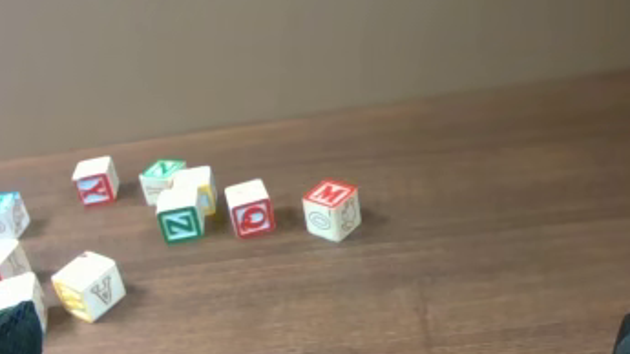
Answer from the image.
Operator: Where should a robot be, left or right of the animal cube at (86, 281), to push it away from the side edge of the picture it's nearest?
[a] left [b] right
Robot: [a]
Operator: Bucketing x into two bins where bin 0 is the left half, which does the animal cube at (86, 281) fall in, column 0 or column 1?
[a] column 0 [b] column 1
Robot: [a]
